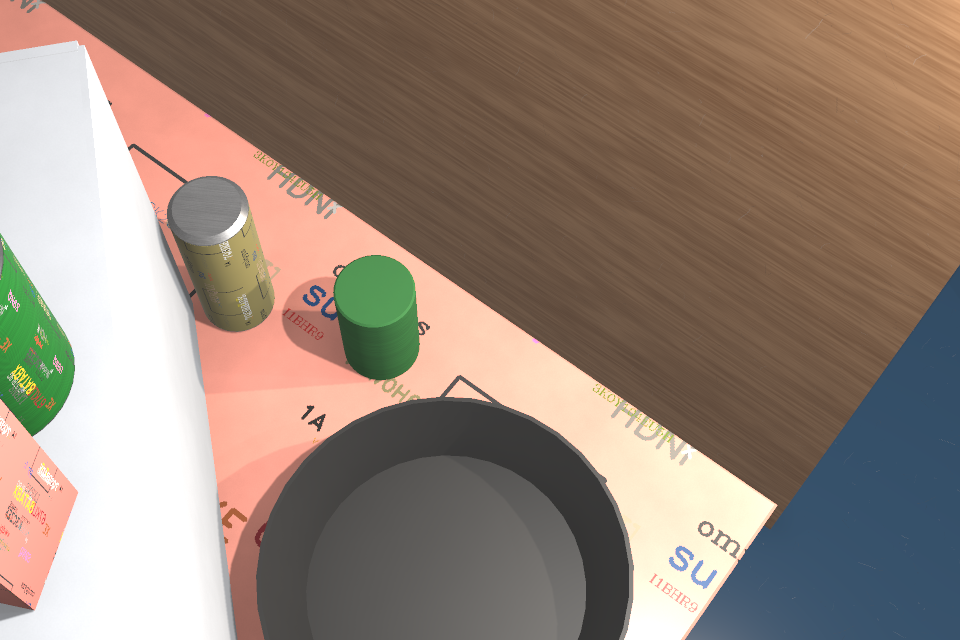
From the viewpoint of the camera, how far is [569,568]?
0.849 meters

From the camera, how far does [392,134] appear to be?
1481 millimetres

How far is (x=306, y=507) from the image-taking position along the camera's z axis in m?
0.845

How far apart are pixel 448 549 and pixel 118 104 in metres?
0.456

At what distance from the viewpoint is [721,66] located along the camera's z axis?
1011mm

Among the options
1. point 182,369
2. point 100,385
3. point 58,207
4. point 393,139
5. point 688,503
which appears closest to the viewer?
point 100,385

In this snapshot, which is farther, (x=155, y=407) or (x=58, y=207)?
(x=155, y=407)

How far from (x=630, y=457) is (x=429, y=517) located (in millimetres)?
147

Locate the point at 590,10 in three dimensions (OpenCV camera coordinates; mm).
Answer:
(93, -260, 1066)

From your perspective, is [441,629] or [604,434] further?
[604,434]

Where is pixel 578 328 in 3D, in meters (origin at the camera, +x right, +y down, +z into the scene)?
(0.120, 0.010, 1.550)

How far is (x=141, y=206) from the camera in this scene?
770 mm

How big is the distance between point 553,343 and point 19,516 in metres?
1.164

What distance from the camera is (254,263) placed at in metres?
0.864

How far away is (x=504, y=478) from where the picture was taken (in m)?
0.877

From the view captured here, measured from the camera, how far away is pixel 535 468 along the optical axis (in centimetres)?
86.8

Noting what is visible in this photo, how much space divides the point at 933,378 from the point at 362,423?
1.121m

